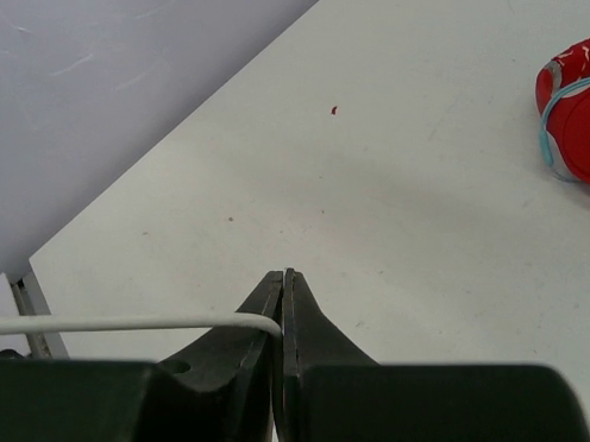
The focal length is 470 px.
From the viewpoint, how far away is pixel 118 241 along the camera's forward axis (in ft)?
1.81

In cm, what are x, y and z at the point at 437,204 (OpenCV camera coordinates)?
(11.5, -1.3, 37.6)

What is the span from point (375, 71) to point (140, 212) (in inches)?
12.82

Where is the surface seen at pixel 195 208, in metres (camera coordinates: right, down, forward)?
(-0.111, -0.014, 0.524)

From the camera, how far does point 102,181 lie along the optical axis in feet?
2.21

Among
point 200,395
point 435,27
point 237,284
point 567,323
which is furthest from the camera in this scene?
point 435,27

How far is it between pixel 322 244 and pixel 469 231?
122mm

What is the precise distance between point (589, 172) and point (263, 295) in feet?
0.88

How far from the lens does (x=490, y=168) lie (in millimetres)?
375

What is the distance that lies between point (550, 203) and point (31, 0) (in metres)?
0.59

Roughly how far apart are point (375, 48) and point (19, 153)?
46.9 centimetres

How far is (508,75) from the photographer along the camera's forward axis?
436 mm

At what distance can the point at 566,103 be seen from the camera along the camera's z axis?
315mm

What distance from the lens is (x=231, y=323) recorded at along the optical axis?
0.10 meters

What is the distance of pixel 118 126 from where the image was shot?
0.66 m

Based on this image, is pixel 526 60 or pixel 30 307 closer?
pixel 526 60

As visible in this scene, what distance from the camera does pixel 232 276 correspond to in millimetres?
428

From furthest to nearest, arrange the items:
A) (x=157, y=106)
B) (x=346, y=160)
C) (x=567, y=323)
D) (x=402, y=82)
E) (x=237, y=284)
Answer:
(x=157, y=106)
(x=402, y=82)
(x=346, y=160)
(x=237, y=284)
(x=567, y=323)

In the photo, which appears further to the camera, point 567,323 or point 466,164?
point 466,164

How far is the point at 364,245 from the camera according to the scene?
382 mm

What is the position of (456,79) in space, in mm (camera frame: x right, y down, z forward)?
(162, -143, 467)

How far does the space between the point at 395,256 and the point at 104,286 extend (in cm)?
32.3

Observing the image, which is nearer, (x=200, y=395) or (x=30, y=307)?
(x=200, y=395)
